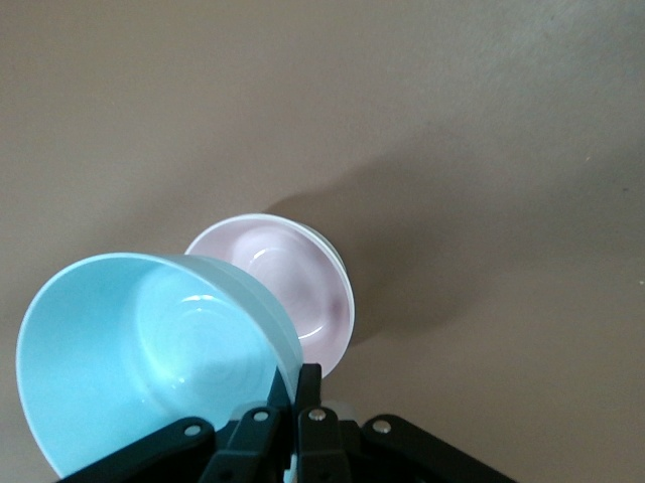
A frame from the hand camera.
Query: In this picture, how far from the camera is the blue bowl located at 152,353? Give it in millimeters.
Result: Roughly 194 mm.
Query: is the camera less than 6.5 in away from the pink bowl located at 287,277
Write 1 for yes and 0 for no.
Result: 0
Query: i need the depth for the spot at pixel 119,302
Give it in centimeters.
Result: Roughly 18.2 cm.
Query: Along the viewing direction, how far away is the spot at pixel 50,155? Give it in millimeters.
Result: Roughly 317 mm.
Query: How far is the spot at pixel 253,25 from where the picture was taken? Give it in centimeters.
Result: Roughly 25.9 cm.
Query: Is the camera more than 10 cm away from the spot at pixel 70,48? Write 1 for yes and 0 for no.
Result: 1
